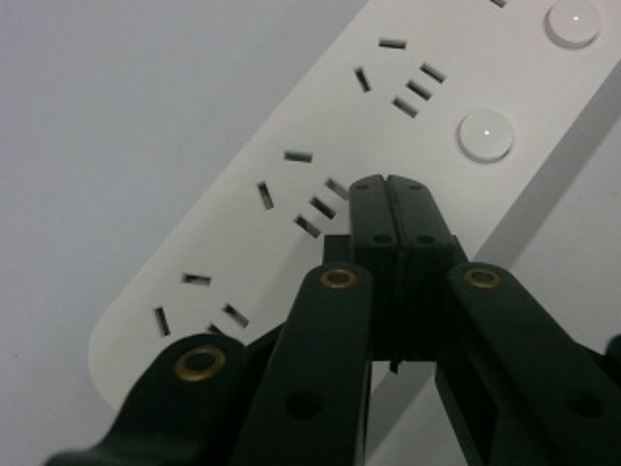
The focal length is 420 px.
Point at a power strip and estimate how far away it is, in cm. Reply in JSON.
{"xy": [441, 98], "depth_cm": 11.7}
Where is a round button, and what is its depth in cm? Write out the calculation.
Pixel: (573, 18)
Endpoints: (546, 25), (600, 25)
Apparent size = 600 - 546 = 54 px
Real size: about 1.5 cm
Distance = focal length * real size / apparent size = 420 * 1.5 / 54 = 11.7 cm
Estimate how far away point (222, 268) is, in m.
0.111
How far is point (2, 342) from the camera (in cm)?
14.1
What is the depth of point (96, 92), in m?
0.157
